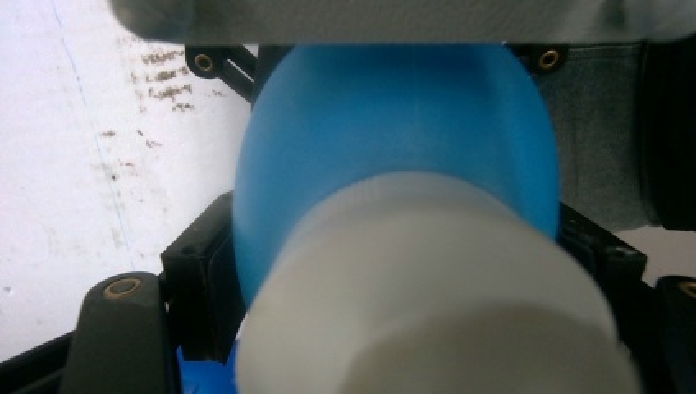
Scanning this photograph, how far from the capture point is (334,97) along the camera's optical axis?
0.226 ft

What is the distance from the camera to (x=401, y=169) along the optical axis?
0.066 metres

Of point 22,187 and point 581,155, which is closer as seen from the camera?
point 22,187

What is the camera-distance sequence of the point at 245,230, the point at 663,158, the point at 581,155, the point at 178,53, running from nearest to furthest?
1. the point at 245,230
2. the point at 178,53
3. the point at 663,158
4. the point at 581,155

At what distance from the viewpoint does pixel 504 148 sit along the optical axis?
70 mm

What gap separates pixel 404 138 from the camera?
0.220 ft

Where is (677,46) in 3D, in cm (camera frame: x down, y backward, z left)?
(-12.9, -30.3, -28.1)

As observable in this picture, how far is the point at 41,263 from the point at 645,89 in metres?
0.548

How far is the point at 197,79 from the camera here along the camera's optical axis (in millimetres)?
236

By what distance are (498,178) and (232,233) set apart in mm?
59

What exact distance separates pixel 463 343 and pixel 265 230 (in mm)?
45

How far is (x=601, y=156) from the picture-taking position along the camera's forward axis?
0.381 meters

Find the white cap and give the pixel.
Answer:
(435, 288)

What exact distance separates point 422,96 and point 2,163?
12.93 inches

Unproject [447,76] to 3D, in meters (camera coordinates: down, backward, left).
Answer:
(-0.023, -0.068, -0.019)

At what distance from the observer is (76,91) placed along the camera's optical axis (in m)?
0.241

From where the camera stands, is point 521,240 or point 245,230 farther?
point 245,230

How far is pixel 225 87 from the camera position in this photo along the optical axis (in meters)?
0.237
